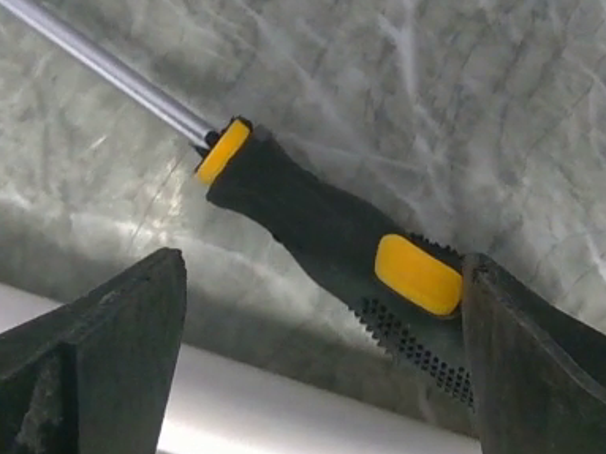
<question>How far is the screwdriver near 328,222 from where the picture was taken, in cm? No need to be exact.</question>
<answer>About 15cm</answer>
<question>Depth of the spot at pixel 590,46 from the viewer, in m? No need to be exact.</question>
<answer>About 0.15m</answer>
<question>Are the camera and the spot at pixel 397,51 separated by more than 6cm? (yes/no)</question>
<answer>Yes</answer>
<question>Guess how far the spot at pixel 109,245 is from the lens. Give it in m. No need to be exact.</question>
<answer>About 0.18m</answer>
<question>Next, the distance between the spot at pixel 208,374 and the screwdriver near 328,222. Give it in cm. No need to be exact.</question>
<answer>About 5cm</answer>
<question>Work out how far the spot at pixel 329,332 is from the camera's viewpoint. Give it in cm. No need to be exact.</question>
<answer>About 18cm</answer>
